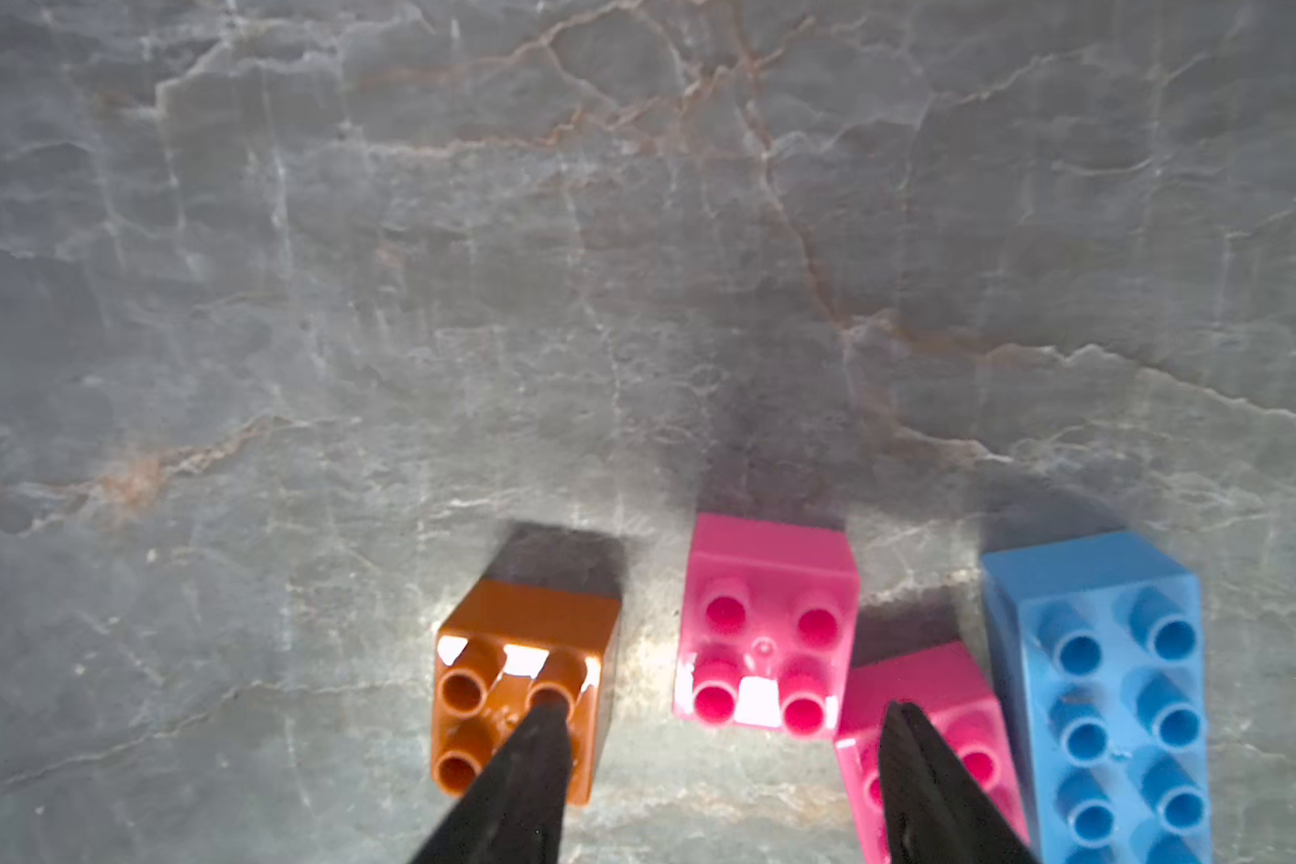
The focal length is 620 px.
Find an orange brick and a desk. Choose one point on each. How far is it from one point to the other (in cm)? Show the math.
Orange brick: pixel (529, 617), depth ≈ 12.1 cm
Desk: pixel (311, 238), depth ≈ 11.9 cm
Gap in the image plane ≈ 8.1 cm
Depth gap = 12.1 - 11.9 = 0.2 cm
Distance = sqrt(gap in the image plane^2 + depth gap^2) = sqrt(8.1^2 + 0.2^2) = 8.1 cm
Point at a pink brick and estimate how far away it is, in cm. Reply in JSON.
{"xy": [772, 563], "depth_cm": 11.0}
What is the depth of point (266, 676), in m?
0.137
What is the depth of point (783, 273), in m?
0.118
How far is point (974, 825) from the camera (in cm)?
7.2
